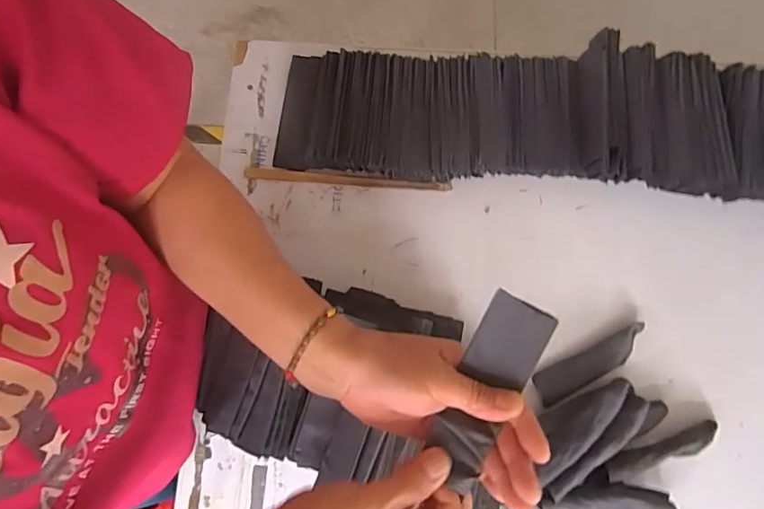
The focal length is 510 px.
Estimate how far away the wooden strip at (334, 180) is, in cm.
66.7
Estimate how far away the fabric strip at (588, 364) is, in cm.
60.1
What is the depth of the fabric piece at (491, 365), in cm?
34.8
